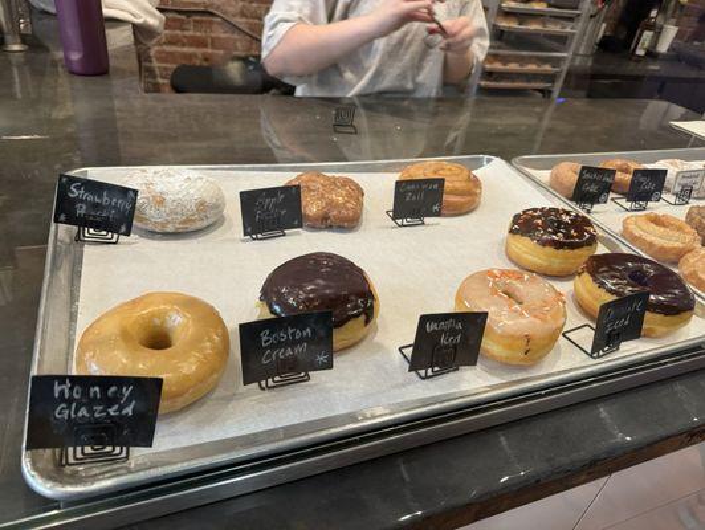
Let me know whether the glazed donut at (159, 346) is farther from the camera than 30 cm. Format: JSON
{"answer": true}
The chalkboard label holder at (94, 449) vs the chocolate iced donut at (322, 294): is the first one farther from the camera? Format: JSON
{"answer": false}
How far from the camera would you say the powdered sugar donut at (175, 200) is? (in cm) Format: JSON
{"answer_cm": 65.3}
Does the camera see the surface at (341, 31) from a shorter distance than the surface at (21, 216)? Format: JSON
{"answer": false}
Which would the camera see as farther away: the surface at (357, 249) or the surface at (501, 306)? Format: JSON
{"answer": "surface at (357, 249)"}
